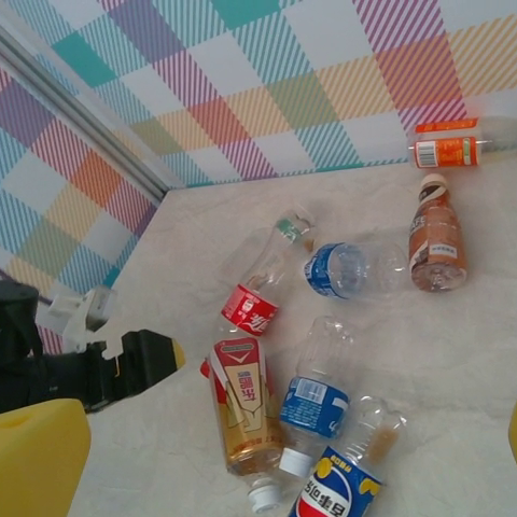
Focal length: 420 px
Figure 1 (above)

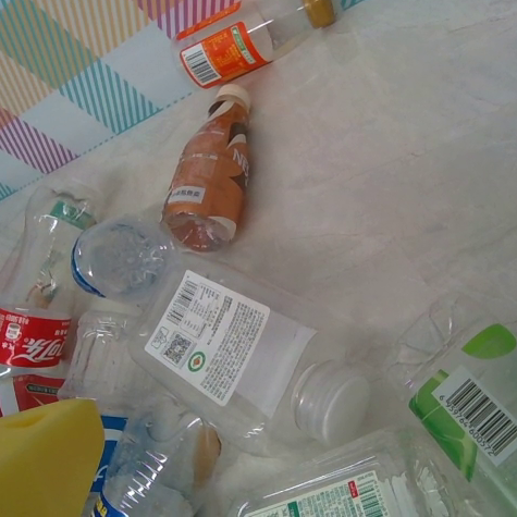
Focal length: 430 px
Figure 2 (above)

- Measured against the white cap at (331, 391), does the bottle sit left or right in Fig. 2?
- Left
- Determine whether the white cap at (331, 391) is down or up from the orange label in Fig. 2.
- Down
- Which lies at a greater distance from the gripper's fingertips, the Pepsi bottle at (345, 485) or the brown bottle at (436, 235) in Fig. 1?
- The brown bottle
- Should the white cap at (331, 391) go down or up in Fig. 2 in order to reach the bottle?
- Up
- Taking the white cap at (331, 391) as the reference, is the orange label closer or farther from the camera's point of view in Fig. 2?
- Farther
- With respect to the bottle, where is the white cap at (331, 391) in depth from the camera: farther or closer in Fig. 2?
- Closer
